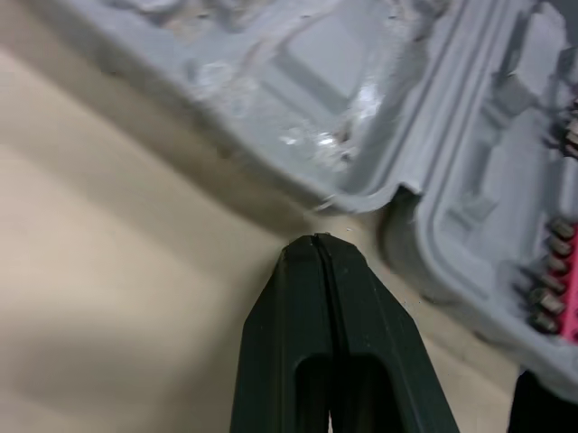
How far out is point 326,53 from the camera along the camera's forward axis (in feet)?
0.38

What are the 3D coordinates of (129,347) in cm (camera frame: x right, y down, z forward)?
(-3.7, 3.1, 8.3)

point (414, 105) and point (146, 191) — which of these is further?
point (414, 105)

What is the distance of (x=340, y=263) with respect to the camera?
0.250ft

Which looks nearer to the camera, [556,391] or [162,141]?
[162,141]

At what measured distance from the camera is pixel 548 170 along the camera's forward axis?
14.3 cm

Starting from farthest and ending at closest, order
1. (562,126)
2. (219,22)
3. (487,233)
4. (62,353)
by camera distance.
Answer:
(562,126) > (487,233) > (219,22) > (62,353)

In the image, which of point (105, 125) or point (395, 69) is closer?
point (105, 125)

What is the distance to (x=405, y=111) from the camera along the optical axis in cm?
11.5

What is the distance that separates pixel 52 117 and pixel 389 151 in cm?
9.1

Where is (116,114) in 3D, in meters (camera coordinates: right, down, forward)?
(-0.045, -0.027, 0.093)

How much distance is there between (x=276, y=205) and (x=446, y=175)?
53 mm

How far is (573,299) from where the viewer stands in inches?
4.59

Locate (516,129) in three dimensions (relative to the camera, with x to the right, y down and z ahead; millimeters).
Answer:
(91, -35, 140)

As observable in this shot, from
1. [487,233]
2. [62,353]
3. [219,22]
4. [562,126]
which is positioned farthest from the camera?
[562,126]

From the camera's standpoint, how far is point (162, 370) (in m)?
0.08

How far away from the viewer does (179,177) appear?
0.10 m

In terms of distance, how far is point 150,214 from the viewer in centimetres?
9.2

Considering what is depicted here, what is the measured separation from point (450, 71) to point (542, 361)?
99 millimetres

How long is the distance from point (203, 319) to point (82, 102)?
0.210ft

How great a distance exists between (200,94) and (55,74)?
3.8cm

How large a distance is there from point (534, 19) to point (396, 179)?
120 millimetres

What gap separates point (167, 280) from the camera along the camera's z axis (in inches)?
3.52
